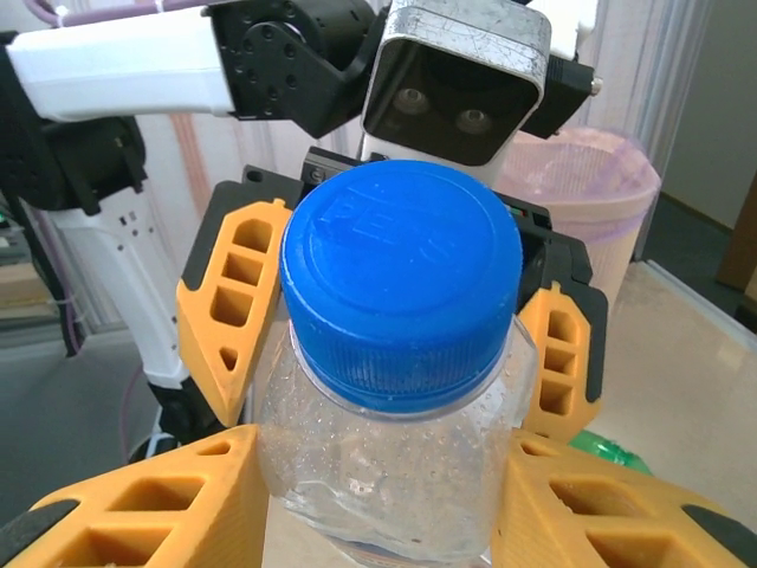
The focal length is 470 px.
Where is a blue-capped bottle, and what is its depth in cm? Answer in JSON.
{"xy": [400, 385], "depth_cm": 6.0}
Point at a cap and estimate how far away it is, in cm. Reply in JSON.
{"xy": [403, 253], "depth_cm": 6.0}
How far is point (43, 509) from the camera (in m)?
0.062
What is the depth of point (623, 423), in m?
0.572
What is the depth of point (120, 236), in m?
0.393
